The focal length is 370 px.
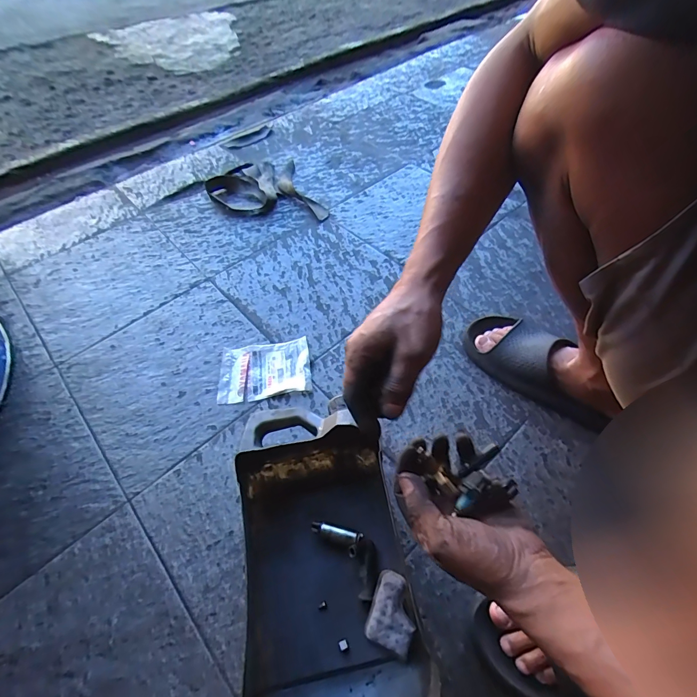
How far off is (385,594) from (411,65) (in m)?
1.53

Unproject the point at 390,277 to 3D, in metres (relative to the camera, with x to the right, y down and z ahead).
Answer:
(0.082, -0.136, 0.717)

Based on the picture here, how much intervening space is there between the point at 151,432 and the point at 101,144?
100.1cm

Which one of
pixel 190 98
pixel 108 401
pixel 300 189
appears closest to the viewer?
pixel 108 401

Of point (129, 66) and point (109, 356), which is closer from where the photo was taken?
point (109, 356)

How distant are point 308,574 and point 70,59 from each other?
2.10 metres

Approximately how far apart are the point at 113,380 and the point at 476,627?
0.62m

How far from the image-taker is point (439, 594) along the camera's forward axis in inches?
17.05

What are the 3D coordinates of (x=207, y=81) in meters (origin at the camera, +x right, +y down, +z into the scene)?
(-0.511, -0.968, 1.347)

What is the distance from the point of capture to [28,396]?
0.60 m

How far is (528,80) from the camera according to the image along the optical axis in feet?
1.02

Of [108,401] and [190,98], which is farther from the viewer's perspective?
[190,98]

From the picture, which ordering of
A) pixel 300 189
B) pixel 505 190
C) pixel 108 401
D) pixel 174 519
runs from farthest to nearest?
1. pixel 300 189
2. pixel 108 401
3. pixel 174 519
4. pixel 505 190

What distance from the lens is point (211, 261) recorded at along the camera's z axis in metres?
0.76

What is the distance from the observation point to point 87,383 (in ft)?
1.99

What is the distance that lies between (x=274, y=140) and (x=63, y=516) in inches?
38.15

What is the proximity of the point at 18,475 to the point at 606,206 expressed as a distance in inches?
30.03

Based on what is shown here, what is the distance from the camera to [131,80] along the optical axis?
1360 millimetres

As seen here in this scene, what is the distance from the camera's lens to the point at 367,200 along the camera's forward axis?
85.8cm

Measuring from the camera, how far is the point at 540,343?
0.55 meters

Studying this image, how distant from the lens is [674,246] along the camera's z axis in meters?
0.28

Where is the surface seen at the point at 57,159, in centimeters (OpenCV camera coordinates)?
(-83.0, -53.8, 106.0)

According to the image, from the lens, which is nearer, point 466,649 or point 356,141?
point 466,649
